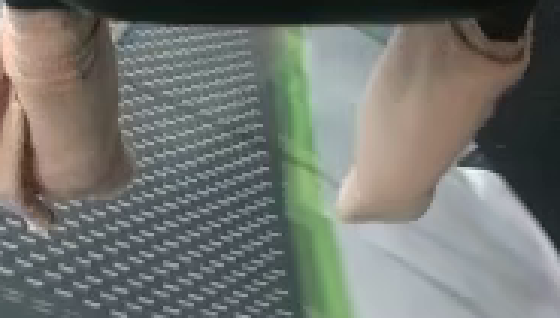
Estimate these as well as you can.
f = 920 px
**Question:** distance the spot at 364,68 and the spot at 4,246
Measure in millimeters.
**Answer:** 655 millimetres

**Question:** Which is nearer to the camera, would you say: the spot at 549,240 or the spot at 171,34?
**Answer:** the spot at 171,34

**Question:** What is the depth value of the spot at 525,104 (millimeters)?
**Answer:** 1161 millimetres

